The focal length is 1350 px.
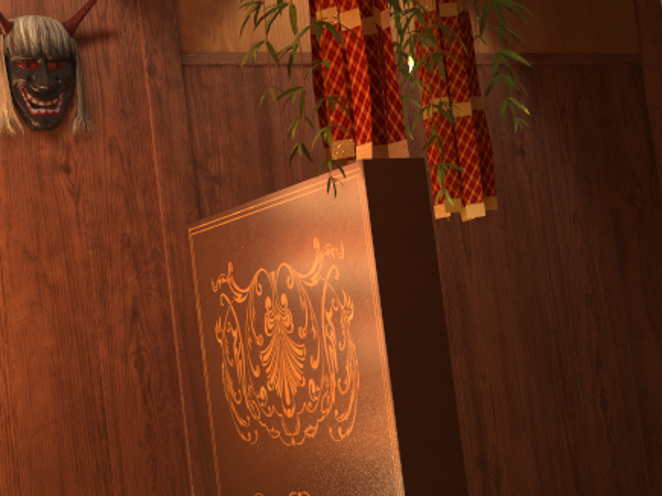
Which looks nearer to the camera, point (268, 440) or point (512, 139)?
point (268, 440)

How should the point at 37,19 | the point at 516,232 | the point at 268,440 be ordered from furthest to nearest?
the point at 516,232 → the point at 37,19 → the point at 268,440

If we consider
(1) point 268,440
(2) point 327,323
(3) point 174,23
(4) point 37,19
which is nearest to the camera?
(2) point 327,323

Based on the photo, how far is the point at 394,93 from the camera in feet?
9.30

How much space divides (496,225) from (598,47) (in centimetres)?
86

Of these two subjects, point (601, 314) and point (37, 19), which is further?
point (601, 314)

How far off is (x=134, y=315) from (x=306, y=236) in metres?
1.42

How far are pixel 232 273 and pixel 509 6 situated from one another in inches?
50.7

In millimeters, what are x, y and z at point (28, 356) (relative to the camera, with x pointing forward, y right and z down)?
(3935, -891, 320)

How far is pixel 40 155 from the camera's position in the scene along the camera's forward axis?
4041mm

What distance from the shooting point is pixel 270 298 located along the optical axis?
9.72 ft

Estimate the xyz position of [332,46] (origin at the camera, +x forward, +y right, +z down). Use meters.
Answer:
(2.81, 0.00, -0.42)

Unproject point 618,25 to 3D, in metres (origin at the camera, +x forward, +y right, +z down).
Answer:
(5.16, 1.09, -0.85)

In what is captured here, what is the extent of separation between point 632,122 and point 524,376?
111 centimetres

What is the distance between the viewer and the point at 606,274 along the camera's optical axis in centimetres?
496

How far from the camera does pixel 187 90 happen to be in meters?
4.29

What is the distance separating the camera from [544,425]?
15.6 feet

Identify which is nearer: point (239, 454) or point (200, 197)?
point (239, 454)

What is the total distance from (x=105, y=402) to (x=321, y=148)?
113cm

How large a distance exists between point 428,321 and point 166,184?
1.74 m

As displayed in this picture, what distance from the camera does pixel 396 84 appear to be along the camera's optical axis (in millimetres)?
2833

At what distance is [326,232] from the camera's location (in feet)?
9.03

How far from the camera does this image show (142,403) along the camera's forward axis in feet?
13.4
